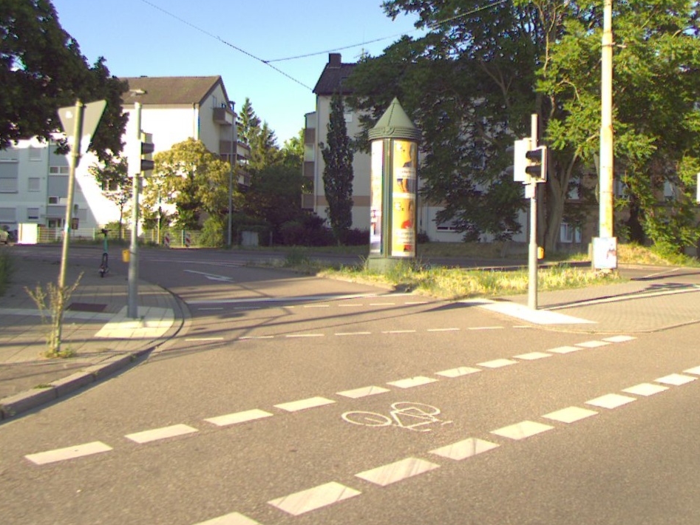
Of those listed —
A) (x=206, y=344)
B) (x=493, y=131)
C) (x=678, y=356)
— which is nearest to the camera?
(x=678, y=356)

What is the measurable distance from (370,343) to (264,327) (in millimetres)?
2314

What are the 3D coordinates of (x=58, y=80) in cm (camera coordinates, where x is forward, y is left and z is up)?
(2060, 834, 501)

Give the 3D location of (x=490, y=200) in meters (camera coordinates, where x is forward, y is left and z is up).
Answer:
(38.68, -7.40, 3.15)

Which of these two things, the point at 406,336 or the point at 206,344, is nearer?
the point at 206,344

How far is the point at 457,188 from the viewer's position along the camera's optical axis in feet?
141

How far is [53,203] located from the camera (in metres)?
68.0

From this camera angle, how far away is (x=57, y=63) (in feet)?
70.2

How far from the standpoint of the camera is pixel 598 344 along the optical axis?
9.24 metres

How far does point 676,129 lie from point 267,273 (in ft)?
92.9

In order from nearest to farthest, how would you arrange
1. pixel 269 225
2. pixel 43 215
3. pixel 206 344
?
pixel 206 344 → pixel 269 225 → pixel 43 215

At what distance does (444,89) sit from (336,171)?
26.4ft

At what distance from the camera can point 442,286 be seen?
17.0 m

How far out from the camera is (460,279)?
1939cm

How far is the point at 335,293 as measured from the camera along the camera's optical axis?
16.7m

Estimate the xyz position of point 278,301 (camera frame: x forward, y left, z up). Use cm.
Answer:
(1520, 149, -76)

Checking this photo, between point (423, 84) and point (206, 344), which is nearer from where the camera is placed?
point (206, 344)

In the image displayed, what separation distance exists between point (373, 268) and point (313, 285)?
336 cm

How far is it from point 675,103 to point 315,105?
31.8m

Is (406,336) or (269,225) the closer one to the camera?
(406,336)

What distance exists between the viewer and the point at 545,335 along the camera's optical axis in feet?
32.9

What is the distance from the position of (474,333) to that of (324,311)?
3648 millimetres

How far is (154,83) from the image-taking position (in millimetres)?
70399
